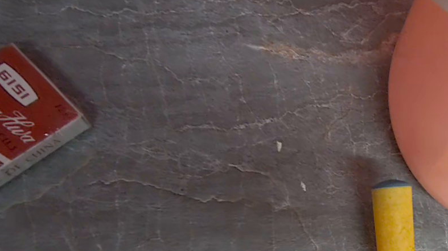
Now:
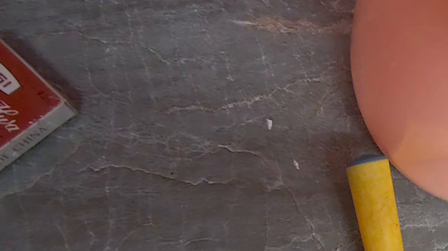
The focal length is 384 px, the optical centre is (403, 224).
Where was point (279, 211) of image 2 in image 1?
[285, 231]
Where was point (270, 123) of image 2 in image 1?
[279, 145]
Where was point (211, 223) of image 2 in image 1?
[218, 240]
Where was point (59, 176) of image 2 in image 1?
[69, 188]
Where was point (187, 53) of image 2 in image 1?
[202, 73]
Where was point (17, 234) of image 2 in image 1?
[23, 245]
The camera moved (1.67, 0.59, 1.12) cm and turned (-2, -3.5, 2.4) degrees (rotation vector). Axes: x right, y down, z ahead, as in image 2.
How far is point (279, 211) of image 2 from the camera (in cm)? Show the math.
In image 1: (285, 231)
Lens distortion: small
Without the rotation = (285, 231) rotated by (2, 3.5, -2.4) degrees = (310, 222)
Shift in x = 310 − 279 = 31 px
Pixels from centre = 310 − 403 = -93 px
Depth = (focal length × move right − pixels from centre × move ahead) / shift = (384 × 1.67 − (-93) × 1.12) / 31 = (641.28 − (-104.16)) / 31 = 745.44 / 31 = 24.0 cm
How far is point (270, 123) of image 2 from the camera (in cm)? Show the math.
In image 1: (279, 145)
Lens distortion: small, but non-square pixels can throw off triangulation
Depth ≈ 24.2 cm
